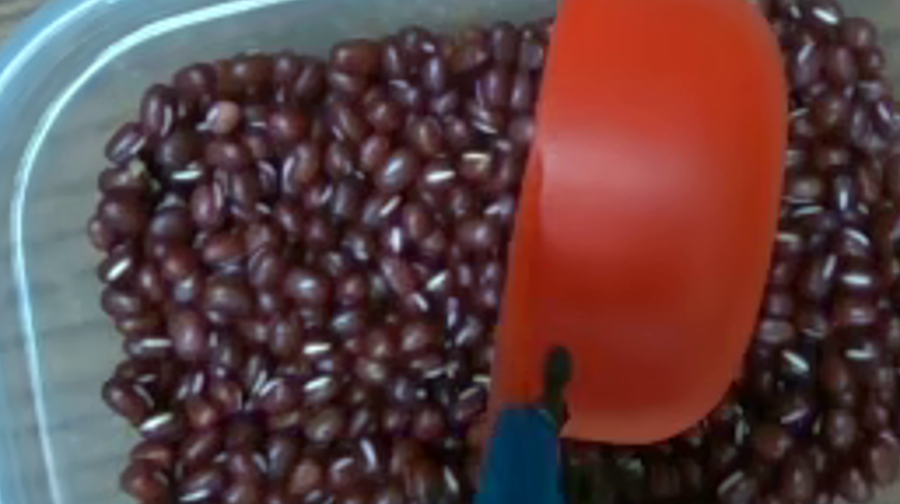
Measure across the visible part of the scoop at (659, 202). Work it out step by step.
Actual size ≈ 3.0 cm
Endpoints: (527, 177), (774, 225)
Apparent size = √((774 − 527)² + (225 − 177)²) = 252 px
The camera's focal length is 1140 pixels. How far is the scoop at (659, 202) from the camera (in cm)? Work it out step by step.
Distance = focal length × actual size ÷ apparent size = 1140 × 3.0 ÷ 252 = 13.6 cm
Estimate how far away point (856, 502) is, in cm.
18.2
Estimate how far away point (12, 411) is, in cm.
15.4
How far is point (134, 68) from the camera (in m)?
0.167
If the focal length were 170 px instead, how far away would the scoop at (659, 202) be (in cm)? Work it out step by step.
Distance = focal length × actual size ÷ apparent size = 170 × 3.0 ÷ 252 = 2.0 cm
